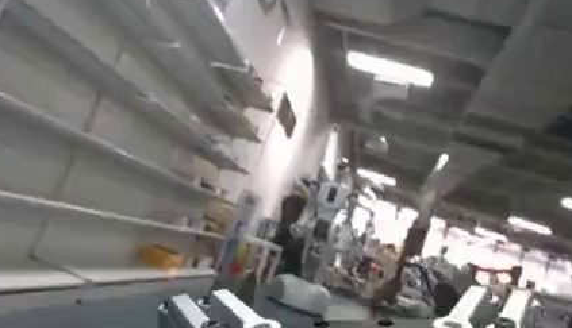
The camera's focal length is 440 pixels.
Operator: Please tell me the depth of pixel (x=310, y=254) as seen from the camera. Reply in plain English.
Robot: The distance between the lens and pixel (x=310, y=254) is 15.2 feet.
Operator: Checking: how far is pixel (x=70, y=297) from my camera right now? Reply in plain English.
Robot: Pixel (x=70, y=297) has a depth from the camera of 6.8 feet.
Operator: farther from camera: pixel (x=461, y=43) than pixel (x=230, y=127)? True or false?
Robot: True.
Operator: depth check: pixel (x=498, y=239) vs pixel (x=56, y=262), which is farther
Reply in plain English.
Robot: Of pixel (x=498, y=239) and pixel (x=56, y=262), the more remote from the camera is pixel (x=498, y=239).
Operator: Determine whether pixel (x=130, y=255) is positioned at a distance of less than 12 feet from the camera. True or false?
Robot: True.
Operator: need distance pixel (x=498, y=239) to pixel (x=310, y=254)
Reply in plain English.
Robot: Pixel (x=310, y=254) lies at a distance from pixel (x=498, y=239) of about 14.9 feet.
